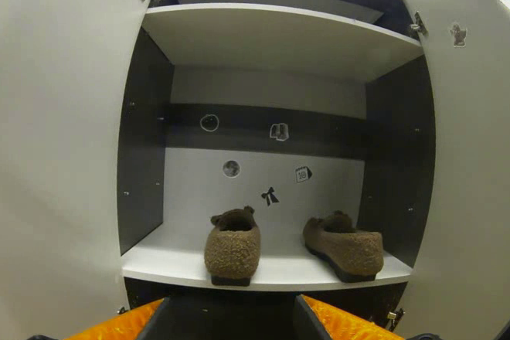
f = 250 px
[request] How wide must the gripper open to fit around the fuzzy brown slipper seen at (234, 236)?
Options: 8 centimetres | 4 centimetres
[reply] 8 centimetres
